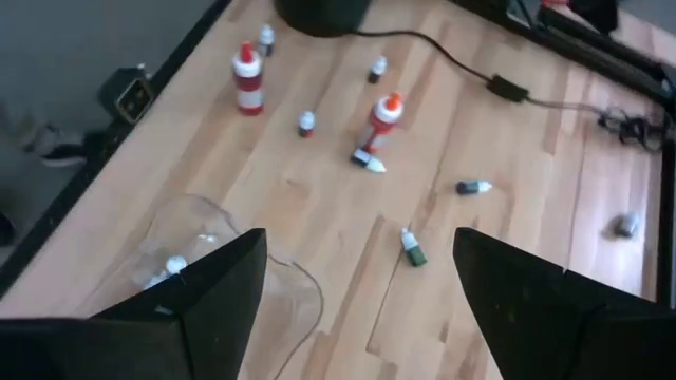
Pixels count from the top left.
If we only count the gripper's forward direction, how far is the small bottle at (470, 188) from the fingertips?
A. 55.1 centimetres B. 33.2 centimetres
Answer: B
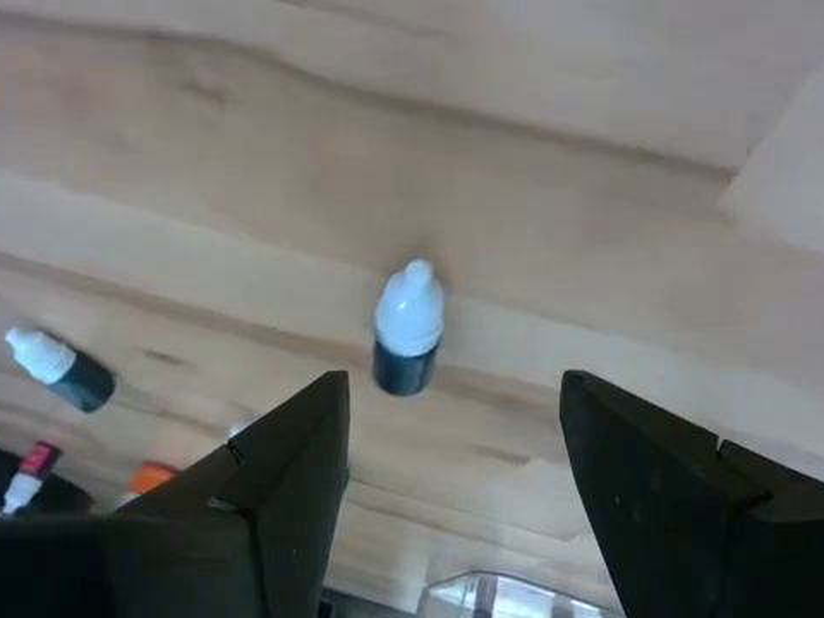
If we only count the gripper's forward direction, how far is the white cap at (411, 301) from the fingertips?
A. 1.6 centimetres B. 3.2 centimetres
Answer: B
